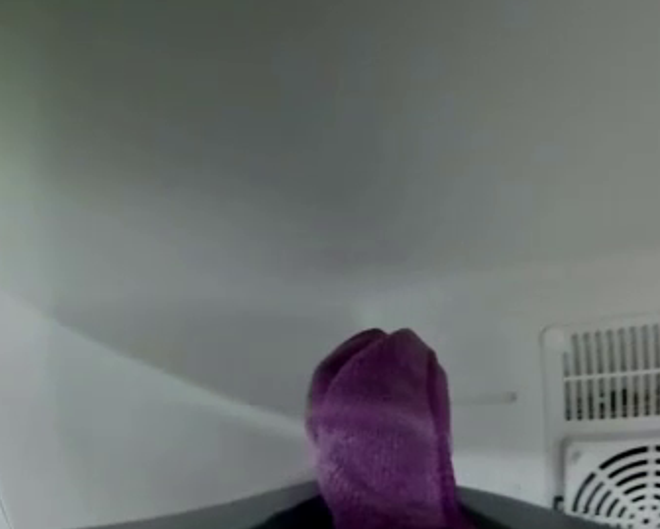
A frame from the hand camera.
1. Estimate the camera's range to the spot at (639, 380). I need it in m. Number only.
0.089
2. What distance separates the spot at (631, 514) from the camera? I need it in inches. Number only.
2.5
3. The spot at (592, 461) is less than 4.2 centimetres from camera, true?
nope
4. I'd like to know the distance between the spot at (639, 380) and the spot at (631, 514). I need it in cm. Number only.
7.1
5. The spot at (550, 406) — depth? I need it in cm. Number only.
11.6
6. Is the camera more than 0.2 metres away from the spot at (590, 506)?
nope
